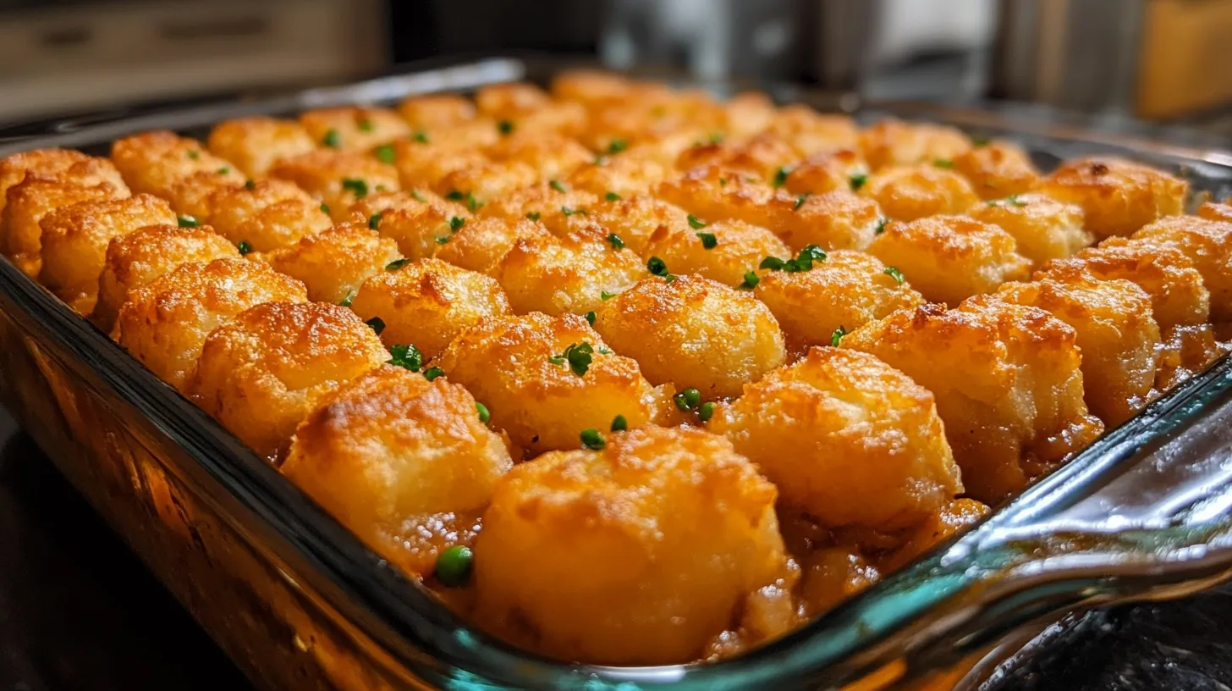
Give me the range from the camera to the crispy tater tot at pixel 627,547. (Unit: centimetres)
17.0

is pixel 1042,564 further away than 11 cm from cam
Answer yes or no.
yes

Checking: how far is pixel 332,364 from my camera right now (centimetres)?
21.0

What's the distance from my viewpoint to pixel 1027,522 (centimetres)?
16.9

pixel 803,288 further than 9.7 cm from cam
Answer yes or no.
yes

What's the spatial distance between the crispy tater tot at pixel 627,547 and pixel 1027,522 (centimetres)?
4.1

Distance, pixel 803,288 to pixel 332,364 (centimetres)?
6.8

